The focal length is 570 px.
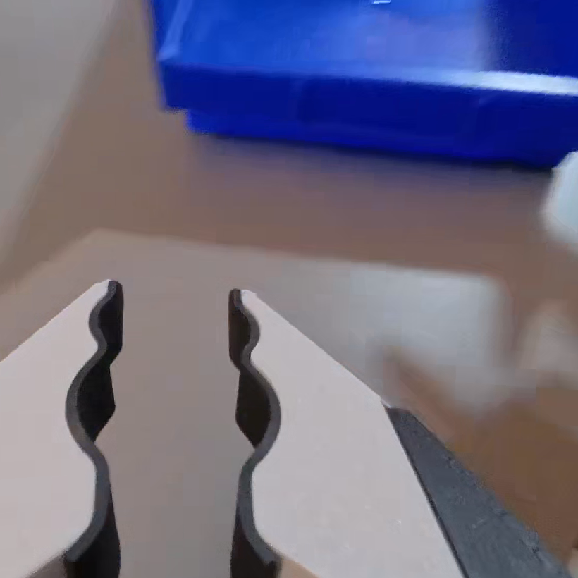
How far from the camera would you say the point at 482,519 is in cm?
7.8

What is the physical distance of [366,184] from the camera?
0.297 metres

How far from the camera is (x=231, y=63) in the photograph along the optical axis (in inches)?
10.16

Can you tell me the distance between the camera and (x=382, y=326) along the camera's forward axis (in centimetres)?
24.9

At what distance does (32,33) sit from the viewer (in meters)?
0.347

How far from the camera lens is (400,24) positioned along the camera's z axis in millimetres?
372

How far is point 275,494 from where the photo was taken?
0.077m

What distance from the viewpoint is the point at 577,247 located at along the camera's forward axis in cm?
28.6

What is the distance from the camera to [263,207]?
0.282m

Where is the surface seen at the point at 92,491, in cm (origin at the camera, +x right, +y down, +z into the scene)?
(-2.7, 2.8, 7.2)
